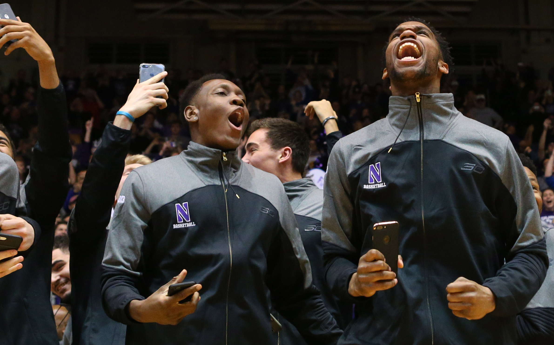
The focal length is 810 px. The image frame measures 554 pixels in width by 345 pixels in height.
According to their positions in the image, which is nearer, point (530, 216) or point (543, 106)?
point (530, 216)

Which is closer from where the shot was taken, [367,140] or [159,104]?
[367,140]

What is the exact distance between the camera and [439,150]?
2.89 meters

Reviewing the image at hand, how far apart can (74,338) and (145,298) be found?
104 centimetres

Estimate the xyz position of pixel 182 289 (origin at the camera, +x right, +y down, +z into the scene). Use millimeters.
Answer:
(-314, 385, 2662)

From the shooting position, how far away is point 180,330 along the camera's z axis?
2.90m

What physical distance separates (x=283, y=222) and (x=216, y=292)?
47cm

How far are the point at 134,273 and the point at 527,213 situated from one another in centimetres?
145

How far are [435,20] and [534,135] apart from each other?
11.8 feet

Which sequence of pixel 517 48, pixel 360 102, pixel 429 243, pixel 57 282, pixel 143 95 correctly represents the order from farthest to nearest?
1. pixel 517 48
2. pixel 360 102
3. pixel 57 282
4. pixel 143 95
5. pixel 429 243

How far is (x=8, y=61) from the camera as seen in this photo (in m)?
19.6

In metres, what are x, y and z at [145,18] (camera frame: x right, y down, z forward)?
(-2.76, -3.23, 17.06)

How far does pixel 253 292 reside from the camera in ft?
9.92

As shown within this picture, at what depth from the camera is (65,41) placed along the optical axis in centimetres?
1968

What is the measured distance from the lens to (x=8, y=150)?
393 centimetres

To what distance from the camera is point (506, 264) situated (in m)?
2.78

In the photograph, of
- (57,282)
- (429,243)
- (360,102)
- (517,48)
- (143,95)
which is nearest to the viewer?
(429,243)

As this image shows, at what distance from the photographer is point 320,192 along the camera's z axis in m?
4.53

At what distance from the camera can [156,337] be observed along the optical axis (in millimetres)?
2918

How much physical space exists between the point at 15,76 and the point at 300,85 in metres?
7.31

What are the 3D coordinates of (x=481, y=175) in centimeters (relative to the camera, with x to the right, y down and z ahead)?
(71, 1, 285)

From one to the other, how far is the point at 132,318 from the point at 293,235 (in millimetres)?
786

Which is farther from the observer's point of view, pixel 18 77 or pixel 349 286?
pixel 18 77
